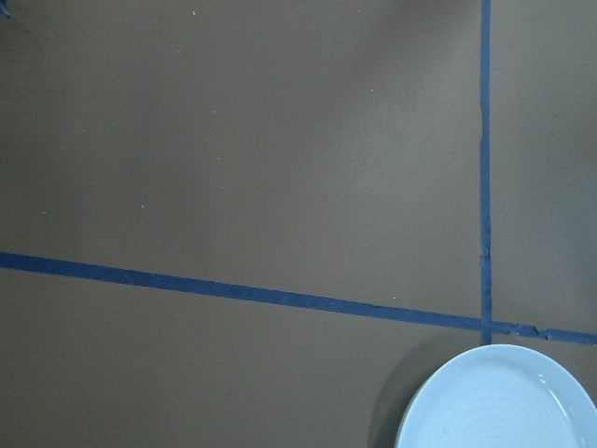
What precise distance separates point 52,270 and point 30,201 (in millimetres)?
50

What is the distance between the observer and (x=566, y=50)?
430mm

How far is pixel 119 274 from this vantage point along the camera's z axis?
0.29 metres

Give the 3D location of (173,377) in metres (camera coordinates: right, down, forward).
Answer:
(-0.083, 0.101, 0.289)

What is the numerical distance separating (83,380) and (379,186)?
25.4cm

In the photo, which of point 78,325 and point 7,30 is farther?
point 7,30

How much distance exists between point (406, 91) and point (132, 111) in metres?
0.23

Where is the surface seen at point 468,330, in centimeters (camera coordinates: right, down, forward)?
(13.6, 8.4, 34.7)

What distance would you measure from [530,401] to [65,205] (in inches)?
14.98

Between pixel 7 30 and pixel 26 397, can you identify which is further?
pixel 7 30

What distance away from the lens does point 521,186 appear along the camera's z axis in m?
0.39

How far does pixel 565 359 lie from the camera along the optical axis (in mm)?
363

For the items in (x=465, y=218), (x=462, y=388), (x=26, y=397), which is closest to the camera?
(x=26, y=397)

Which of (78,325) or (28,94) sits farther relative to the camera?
(28,94)

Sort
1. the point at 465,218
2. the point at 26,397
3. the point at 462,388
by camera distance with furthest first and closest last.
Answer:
the point at 465,218
the point at 462,388
the point at 26,397

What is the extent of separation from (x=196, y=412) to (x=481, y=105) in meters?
0.35

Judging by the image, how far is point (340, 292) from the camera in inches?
12.87

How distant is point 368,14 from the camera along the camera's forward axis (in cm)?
38.3

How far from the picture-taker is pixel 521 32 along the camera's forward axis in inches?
16.57

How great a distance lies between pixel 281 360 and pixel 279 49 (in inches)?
9.68

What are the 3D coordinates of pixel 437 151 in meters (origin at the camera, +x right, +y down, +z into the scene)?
(0.120, -0.064, 0.372)

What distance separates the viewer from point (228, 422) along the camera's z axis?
0.958ft

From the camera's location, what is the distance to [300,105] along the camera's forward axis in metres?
0.35
